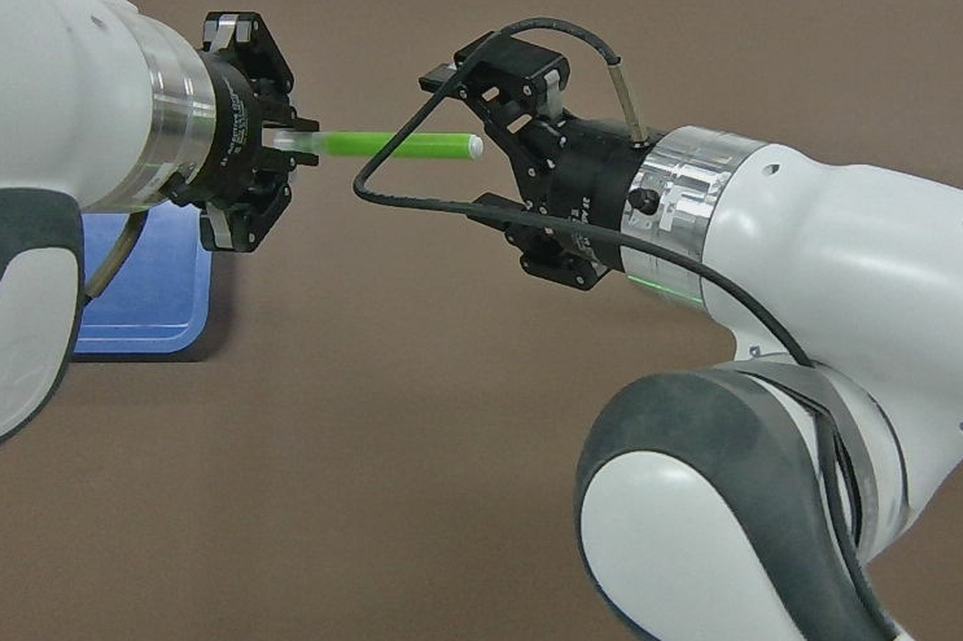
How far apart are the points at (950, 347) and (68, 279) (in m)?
0.316
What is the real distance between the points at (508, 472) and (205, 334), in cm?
31.8
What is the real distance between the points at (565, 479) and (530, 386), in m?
0.095
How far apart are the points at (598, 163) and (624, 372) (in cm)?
46.0
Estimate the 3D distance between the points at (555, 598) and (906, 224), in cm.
62.1
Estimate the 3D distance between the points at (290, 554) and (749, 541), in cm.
67.2
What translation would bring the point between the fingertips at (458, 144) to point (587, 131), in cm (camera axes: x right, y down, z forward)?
8.3, 0.3, -9.8
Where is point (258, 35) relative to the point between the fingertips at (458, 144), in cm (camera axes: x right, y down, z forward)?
-9.9, -5.4, -6.1
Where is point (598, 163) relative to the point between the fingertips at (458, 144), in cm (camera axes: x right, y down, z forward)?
8.9, 2.0, -11.6
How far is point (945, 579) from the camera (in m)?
0.841
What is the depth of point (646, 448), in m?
0.307
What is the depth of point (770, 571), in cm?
28.6
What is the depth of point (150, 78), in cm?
34.6
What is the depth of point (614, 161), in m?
0.430
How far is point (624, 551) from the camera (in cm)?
30.7
